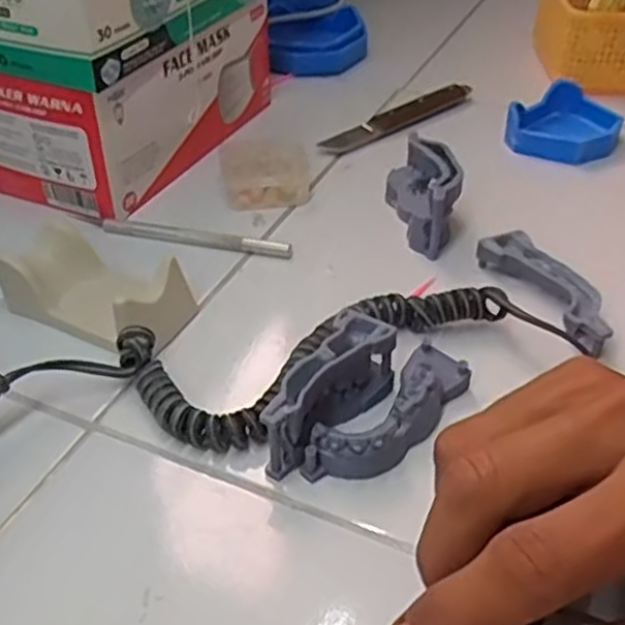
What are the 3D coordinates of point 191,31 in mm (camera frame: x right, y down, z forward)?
(-73, -168, 445)

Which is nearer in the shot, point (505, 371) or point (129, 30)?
point (505, 371)

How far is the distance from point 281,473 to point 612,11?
1.441 feet

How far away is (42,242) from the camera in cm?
38.4

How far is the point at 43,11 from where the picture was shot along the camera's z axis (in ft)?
1.215

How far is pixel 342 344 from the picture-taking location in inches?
12.82

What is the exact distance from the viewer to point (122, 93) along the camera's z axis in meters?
0.415

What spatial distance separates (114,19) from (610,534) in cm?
33.2

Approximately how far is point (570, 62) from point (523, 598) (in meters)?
0.499

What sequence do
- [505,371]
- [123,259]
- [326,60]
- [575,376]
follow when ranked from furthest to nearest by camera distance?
[326,60] → [123,259] → [505,371] → [575,376]

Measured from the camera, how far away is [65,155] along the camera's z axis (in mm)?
428

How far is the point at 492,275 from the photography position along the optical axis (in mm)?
410

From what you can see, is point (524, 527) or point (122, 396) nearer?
point (524, 527)

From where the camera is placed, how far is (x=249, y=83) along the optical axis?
0.536 metres

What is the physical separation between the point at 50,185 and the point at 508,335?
0.929ft

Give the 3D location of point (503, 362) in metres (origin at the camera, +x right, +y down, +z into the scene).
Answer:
(0.090, 0.023, 0.359)

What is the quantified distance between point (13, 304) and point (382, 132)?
11.10 inches

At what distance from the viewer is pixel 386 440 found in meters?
0.303

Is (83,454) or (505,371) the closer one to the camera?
(83,454)

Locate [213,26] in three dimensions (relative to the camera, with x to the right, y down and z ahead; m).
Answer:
(-0.064, -0.183, 0.475)

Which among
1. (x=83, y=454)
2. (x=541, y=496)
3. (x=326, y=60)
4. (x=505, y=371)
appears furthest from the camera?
(x=326, y=60)

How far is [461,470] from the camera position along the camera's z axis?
223 mm

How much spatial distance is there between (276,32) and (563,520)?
525 millimetres
